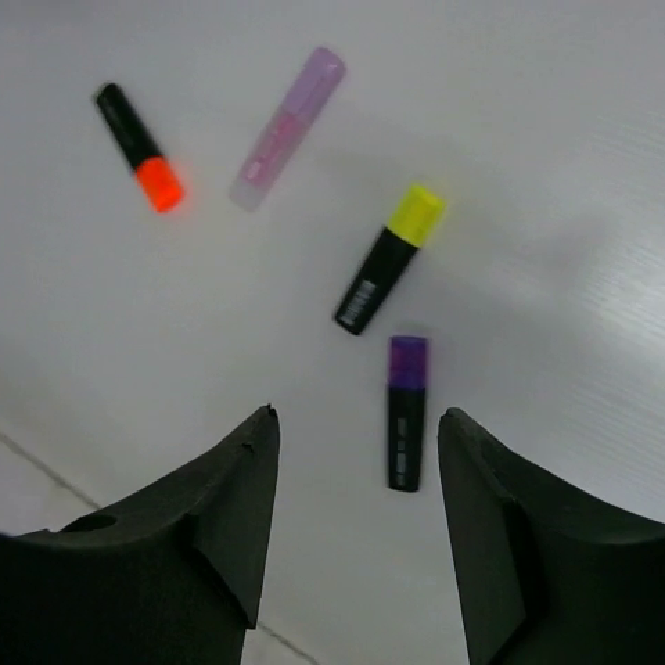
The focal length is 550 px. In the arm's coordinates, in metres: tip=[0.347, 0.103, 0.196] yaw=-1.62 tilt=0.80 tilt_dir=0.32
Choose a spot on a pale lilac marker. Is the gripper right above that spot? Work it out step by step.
Pale lilac marker: at (323, 72)
Spot straight below the gripper: (476, 334)
Gap right in the picture ≈ -0.099 m
Gap up in the picture ≈ 0.166 m
Picture right, in the arm's axes = (cos(yaw), sin(yaw)) = (cos(-1.62), sin(-1.62)) = (-0.049, -0.999)
Picture up, in the arm's axes = (-sin(yaw), cos(yaw)) = (0.999, -0.049)
Move = gap right · picture right + gap up · picture up = -0.099 · (-0.049, -0.999) + 0.166 · (0.999, -0.049) = (0.171, 0.091) m
Target = tip + move = (0.347, 0.103) + (0.171, 0.091) = (0.518, 0.194) m
Length of the move = √(0.171² + 0.091²) = 0.194 m
Lined up (within 0.02 m)? 0.194 ≥ 0.02, so no
